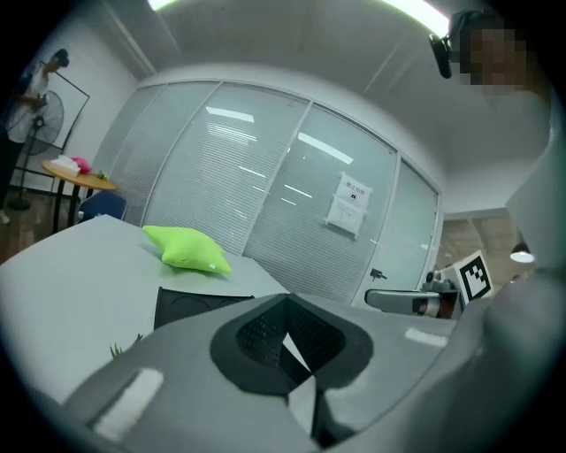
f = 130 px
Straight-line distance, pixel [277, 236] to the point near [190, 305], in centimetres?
83 centimeters
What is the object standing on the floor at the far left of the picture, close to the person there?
It is a standing electric fan.
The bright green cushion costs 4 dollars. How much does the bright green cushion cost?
4 dollars
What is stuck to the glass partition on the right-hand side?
White paper with printed writing is stuck to the glass.
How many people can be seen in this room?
There are two people in view.
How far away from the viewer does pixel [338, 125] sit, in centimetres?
107 centimeters
